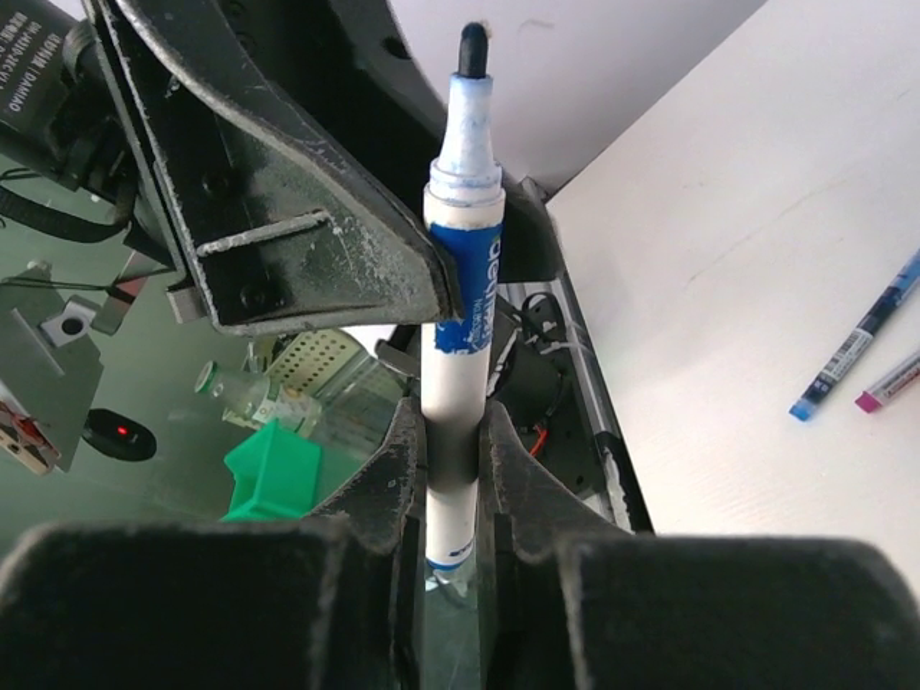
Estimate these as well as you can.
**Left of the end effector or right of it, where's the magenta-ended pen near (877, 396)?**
It's right for the magenta-ended pen near (877, 396).

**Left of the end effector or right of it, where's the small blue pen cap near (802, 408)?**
It's right for the small blue pen cap near (802, 408).

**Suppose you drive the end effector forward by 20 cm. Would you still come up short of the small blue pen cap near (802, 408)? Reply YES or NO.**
NO.

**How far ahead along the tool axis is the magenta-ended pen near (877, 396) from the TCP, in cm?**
7.4 cm in the pointing direction.

